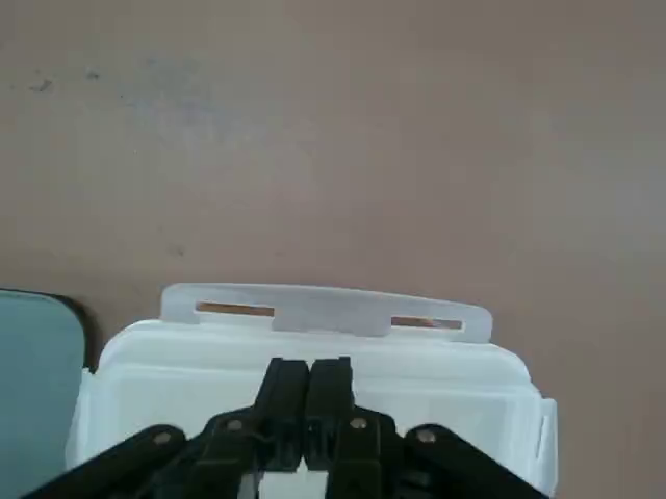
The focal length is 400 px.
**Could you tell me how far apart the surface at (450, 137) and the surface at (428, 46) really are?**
7.2cm

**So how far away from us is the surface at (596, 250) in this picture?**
33.8cm

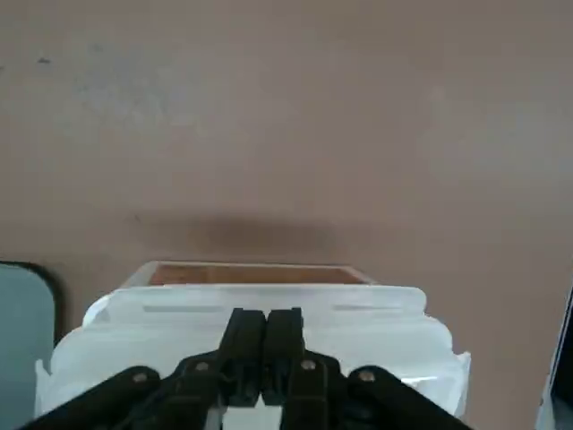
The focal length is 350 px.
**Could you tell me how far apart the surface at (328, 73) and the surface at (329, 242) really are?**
15.2cm

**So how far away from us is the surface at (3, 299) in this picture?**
27.4cm

